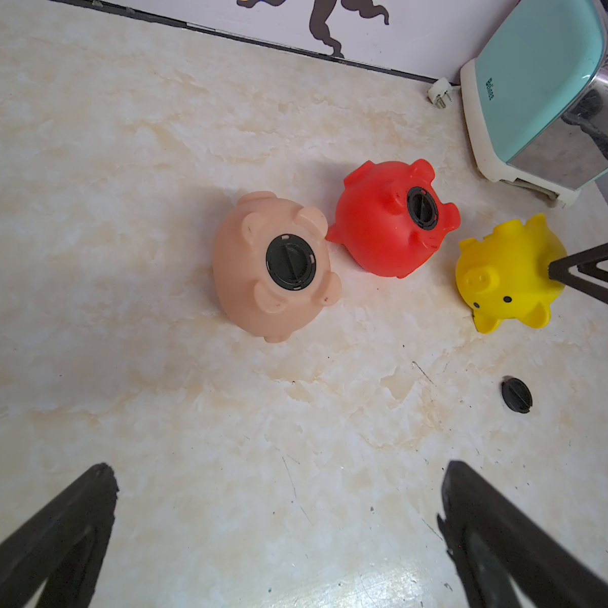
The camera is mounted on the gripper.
required lateral move for the yellow pig	Right.
the black plug separation from fingertips	7.5 inches.
the yellow pig forward offset from the gripper tips along the gripper's pointing direction	11.0 inches.
